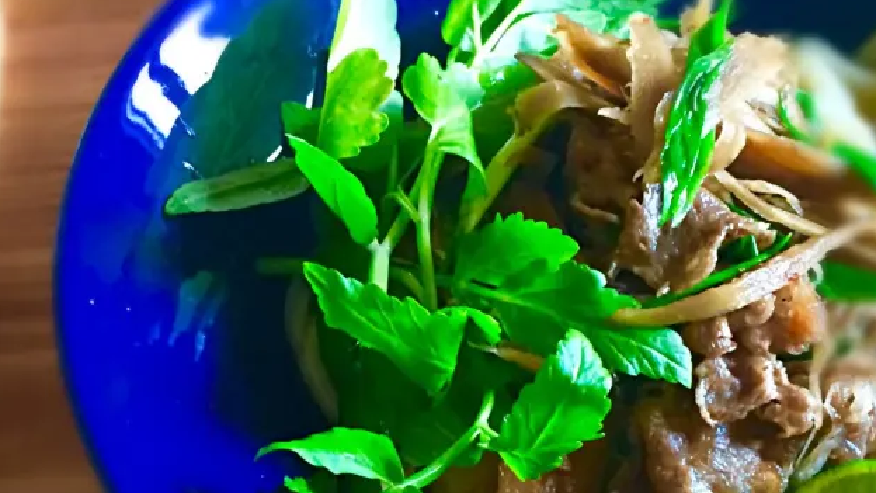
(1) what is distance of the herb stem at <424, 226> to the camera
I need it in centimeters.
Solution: Approximately 28.9 cm.
